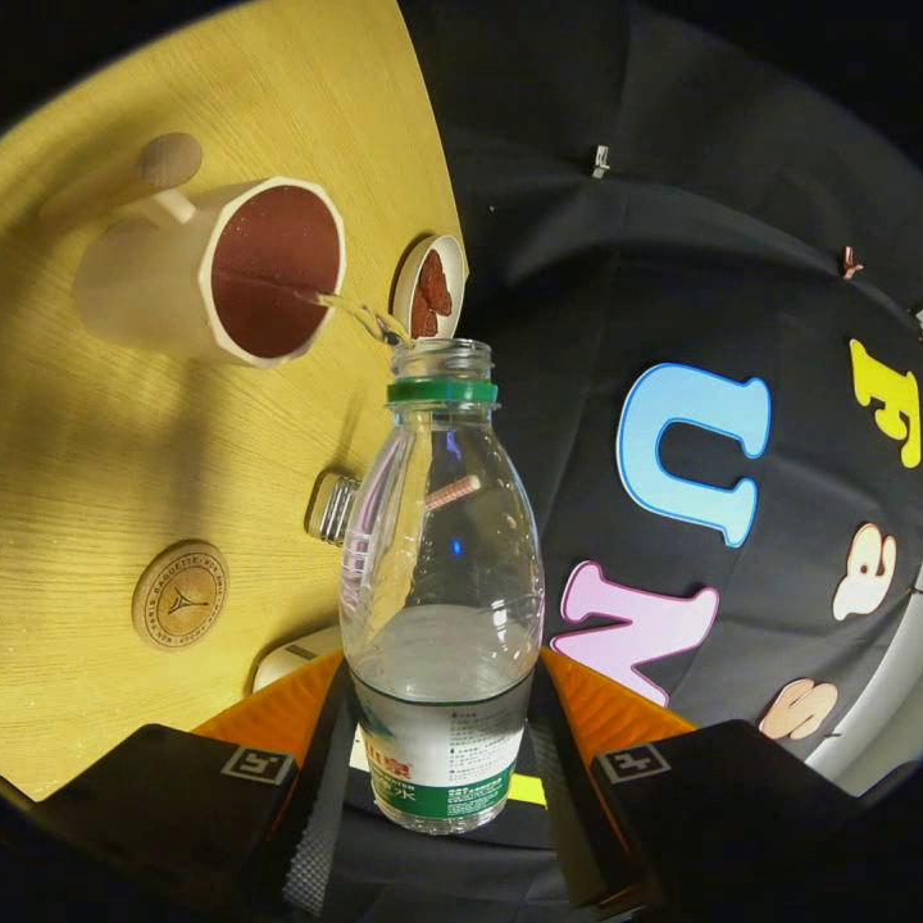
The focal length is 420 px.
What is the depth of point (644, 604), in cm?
61.2
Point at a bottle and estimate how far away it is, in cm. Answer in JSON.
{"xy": [444, 572], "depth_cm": 10.0}
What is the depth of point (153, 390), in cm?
20.3
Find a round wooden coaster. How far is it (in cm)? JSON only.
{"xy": [182, 581], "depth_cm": 25.5}
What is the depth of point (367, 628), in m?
0.104
